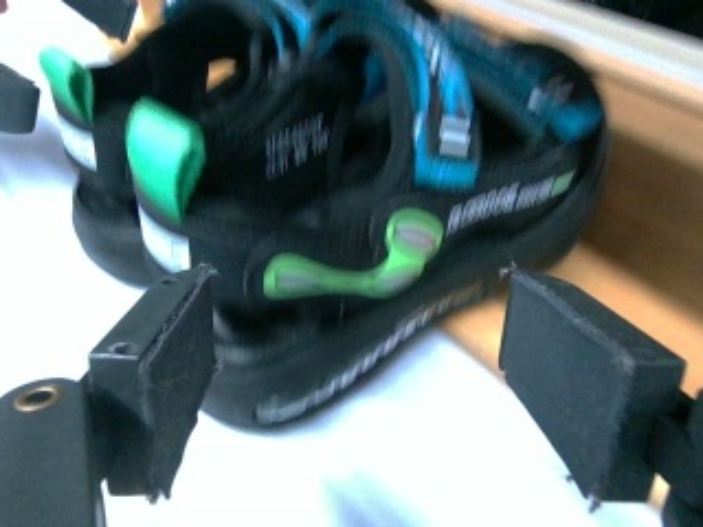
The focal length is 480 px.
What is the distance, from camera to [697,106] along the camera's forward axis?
0.905ft

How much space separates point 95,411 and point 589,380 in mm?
73

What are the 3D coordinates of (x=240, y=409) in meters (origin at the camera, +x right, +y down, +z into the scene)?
(-0.035, 0.046, 0.148)

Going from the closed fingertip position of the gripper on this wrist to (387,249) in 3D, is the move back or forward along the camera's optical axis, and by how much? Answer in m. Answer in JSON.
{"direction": "forward", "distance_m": 0.029}

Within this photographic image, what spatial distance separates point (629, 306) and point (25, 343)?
0.768 ft

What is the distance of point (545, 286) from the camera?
89 millimetres

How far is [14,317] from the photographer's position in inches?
7.25

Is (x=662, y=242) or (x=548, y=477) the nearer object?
(x=548, y=477)

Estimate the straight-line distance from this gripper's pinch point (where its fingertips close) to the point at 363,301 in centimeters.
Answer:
3.8

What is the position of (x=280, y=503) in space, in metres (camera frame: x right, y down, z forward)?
(-0.022, 0.073, 0.144)

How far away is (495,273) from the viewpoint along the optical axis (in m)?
0.170

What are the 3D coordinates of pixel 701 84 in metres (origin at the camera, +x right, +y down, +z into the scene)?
(0.203, -0.104, 0.295)

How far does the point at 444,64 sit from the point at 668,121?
7.44 inches

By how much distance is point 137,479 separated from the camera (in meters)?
0.066

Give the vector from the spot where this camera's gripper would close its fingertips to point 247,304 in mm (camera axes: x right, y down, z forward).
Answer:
(-29, 5, 23)

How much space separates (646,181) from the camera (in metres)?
0.238

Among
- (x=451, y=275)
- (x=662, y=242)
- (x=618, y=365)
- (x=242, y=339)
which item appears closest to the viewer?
(x=618, y=365)

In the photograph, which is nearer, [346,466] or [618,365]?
[618,365]

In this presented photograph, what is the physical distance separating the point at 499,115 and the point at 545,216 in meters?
0.038

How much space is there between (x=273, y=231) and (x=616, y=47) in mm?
308

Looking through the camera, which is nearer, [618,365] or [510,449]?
[618,365]

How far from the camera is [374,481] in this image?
14.9 centimetres

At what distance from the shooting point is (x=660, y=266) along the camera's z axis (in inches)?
8.01

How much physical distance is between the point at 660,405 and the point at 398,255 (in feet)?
0.269

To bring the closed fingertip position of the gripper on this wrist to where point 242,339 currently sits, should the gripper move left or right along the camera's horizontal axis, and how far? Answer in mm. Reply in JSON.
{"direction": "left", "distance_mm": 32}

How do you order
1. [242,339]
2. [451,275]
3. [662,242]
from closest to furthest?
[242,339], [451,275], [662,242]

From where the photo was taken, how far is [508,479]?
0.151m
